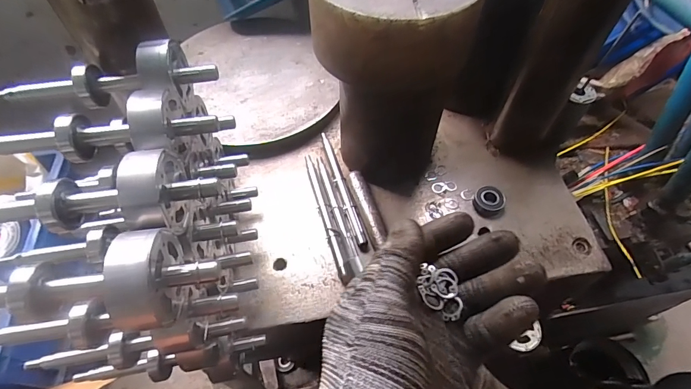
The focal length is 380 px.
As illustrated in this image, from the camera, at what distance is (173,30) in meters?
0.902

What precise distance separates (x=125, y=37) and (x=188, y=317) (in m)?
0.212

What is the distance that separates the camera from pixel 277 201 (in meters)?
0.451

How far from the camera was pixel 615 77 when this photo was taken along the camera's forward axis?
0.591 metres

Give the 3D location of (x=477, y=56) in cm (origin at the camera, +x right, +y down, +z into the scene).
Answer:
(16.7, -17.5, 48.7)

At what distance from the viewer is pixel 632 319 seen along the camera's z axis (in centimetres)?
77.1

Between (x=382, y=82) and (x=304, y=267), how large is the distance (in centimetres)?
20.3

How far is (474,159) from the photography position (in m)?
0.482

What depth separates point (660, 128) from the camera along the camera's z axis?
0.486 m

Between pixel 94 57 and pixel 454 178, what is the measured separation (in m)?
0.375

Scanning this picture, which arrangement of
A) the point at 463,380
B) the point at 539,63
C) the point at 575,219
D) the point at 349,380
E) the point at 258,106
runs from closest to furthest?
the point at 349,380
the point at 463,380
the point at 539,63
the point at 575,219
the point at 258,106

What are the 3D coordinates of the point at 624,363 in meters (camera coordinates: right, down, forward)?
(0.449, 0.273, 0.620)

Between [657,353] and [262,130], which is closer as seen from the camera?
[262,130]

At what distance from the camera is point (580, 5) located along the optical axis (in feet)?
1.091

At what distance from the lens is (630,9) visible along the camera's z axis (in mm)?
578

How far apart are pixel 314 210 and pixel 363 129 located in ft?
0.353

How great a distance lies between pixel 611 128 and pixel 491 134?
29.3 centimetres

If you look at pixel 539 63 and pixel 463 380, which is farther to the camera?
pixel 539 63

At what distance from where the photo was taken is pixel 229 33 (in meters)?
0.601

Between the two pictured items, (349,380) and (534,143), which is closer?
(349,380)

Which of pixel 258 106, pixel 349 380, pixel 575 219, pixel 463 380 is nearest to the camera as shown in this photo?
pixel 349 380

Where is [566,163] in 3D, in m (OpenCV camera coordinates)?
(0.343, -0.048, 0.597)

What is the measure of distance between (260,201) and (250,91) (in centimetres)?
16.8
